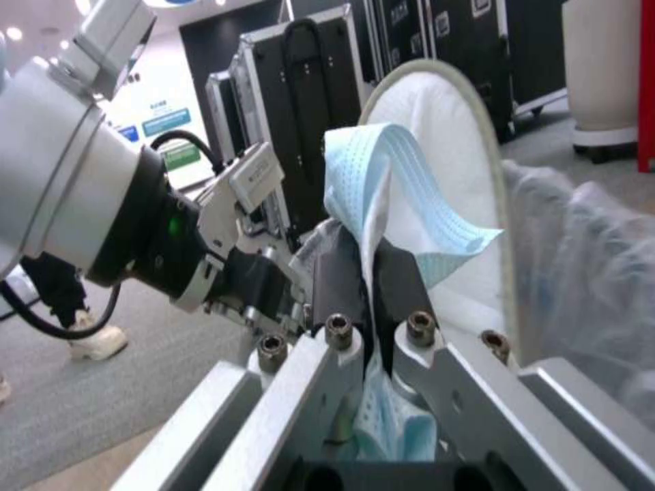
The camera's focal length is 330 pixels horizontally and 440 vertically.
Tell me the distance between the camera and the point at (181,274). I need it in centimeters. 18 cm.
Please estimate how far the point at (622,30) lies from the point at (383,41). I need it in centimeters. Around 210 cm, point to point.
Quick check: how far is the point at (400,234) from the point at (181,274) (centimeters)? It's about 12 cm.
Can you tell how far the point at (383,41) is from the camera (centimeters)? Around 302 cm.
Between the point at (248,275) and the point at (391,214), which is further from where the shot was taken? It would be the point at (248,275).
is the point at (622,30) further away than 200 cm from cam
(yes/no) No
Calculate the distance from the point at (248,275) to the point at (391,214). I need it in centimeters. Around 10 cm, point to point.
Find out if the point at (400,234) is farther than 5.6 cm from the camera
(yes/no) Yes
